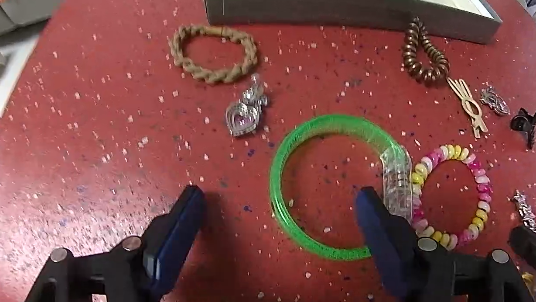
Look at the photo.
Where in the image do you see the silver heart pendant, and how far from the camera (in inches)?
(244,112), 5.7 inches
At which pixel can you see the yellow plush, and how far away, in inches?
No yellow plush in this image
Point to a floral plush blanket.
Not visible
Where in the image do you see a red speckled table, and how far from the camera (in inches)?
(102,171), 4.9 inches
